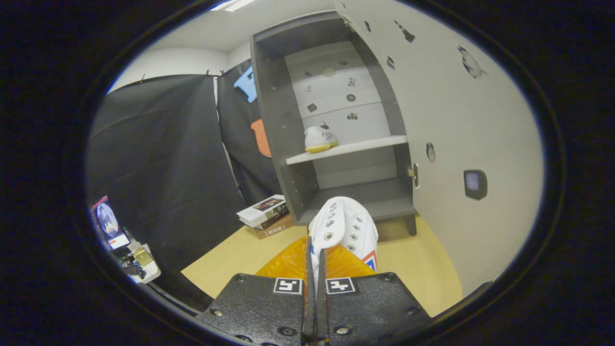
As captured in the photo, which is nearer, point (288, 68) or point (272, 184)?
point (288, 68)

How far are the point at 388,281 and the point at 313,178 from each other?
20.94 inches

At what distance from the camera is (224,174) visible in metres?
1.010

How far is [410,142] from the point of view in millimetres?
262

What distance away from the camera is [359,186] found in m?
0.529

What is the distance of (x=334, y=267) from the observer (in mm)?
89

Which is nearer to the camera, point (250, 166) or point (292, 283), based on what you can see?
point (292, 283)

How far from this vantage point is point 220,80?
946 mm

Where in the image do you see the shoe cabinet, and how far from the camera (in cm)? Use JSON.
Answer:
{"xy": [331, 120], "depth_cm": 55.9}

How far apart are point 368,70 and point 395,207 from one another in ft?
1.886

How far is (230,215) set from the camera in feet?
3.295

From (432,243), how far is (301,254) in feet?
1.223

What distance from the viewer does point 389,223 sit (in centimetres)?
44.2

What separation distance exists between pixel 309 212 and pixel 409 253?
0.989ft

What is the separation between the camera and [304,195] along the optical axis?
1.578 feet

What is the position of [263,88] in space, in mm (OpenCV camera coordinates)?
(-135, -289, 355)

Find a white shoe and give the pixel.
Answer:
(343, 230)

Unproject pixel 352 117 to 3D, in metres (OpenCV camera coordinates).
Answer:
(0.150, -0.265, 0.530)

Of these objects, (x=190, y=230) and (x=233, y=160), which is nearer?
(x=190, y=230)
